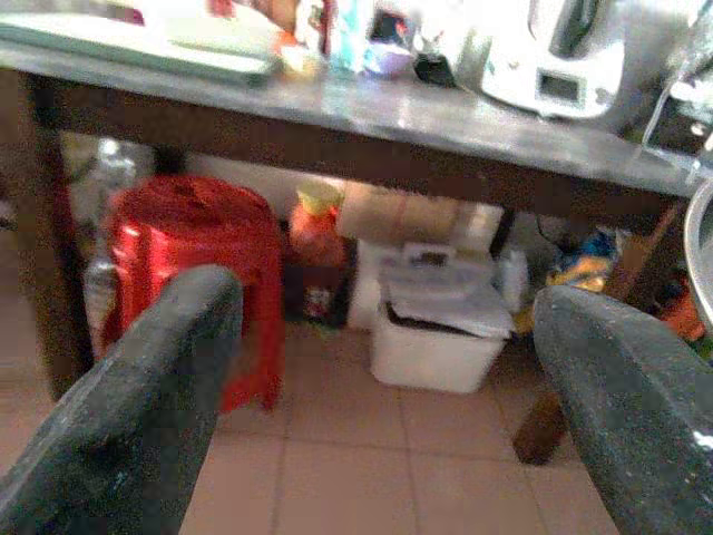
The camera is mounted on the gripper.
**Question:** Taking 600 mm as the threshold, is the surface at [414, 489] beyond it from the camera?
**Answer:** Yep.

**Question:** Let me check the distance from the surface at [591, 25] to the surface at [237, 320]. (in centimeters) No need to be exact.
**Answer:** 106

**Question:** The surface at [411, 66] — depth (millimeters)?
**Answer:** 1088

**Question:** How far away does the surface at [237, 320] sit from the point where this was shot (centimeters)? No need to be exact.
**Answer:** 10

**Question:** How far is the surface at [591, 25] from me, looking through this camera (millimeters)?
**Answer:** 903

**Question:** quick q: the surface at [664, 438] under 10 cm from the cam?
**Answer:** Yep.

